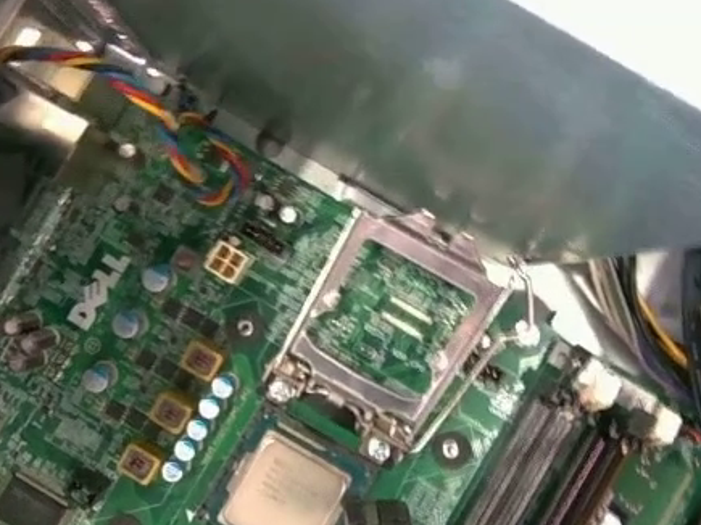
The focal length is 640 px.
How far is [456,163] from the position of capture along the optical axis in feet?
0.419

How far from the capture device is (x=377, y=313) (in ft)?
0.666

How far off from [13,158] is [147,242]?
0.217 ft

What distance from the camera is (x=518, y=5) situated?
0.209 ft

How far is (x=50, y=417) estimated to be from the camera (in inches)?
7.81

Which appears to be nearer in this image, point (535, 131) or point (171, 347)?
point (535, 131)

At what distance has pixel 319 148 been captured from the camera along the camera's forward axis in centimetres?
19.0

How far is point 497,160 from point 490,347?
4.03 inches

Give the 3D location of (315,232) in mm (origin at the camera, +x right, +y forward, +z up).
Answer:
(-11, 204, 10)

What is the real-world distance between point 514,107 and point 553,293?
0.138 metres

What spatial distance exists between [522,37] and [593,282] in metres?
0.149

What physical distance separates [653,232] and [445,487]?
125 mm

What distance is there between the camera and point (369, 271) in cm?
20.3

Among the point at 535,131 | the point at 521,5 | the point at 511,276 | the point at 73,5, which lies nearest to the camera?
the point at 521,5

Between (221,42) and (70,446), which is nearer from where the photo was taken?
(221,42)

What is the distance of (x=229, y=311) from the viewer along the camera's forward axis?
7.94 inches

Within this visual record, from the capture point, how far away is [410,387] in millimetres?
202

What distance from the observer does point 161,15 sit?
0.470 feet

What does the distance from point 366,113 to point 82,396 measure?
0.133 metres

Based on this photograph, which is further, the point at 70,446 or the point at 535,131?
the point at 70,446

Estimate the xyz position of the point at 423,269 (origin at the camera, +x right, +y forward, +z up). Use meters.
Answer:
(0.023, 0.204, -0.002)

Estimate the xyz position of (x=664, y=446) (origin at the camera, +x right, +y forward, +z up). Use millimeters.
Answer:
(92, 187, -54)

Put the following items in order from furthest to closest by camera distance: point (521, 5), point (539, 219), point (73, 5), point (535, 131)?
point (73, 5)
point (539, 219)
point (535, 131)
point (521, 5)
